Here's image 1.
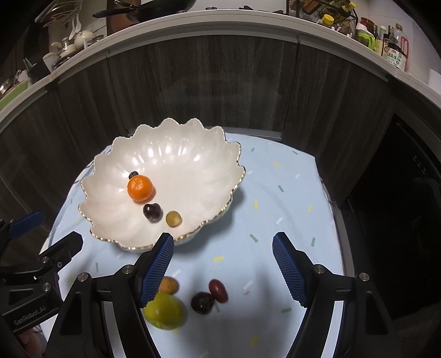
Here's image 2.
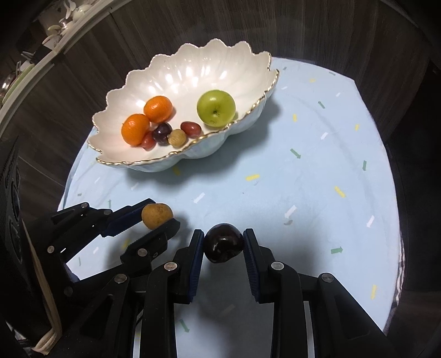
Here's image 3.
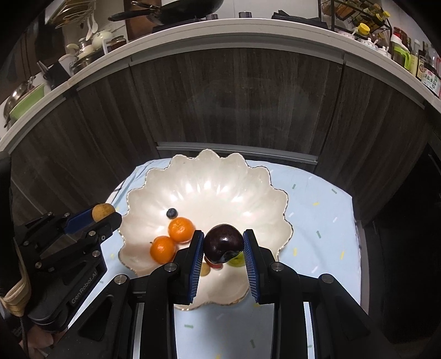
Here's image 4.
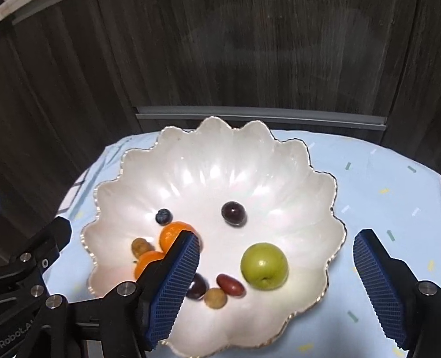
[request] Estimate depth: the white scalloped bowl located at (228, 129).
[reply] It's about 35 cm away.
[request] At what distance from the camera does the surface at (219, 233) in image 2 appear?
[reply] It's roughly 11 cm from the lens.
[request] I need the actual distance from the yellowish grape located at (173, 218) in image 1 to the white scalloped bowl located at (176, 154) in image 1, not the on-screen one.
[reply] Roughly 16 cm in a straight line.
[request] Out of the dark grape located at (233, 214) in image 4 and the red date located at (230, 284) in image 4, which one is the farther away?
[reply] The farther one is the dark grape.
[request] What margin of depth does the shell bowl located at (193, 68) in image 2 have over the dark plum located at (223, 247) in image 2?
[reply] Close to 15 cm.
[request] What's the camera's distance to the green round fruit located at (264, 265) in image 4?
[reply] Its depth is about 25 cm.
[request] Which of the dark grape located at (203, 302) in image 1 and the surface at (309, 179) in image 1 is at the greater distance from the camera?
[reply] The surface at (309, 179) in image 1 is farther.
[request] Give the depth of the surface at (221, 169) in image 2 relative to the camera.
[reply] 19 cm, roughly.
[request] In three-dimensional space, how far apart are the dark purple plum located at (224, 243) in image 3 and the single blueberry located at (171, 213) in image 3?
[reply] Straight line: 23 cm.
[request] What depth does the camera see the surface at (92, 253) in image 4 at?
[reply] Estimated at 27 cm.
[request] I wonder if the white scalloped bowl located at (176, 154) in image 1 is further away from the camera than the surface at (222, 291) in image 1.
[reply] yes
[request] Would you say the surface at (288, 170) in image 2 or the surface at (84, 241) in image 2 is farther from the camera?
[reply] My answer is the surface at (288, 170) in image 2.
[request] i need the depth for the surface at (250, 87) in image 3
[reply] It's 37 cm away.
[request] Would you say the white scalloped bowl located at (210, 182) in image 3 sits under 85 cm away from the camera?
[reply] yes
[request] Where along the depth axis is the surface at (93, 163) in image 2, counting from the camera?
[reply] Close to 25 cm.
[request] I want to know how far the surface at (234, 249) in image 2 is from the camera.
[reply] That's 11 cm.
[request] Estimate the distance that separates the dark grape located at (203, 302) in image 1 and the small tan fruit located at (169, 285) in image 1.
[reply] About 5 cm apart.
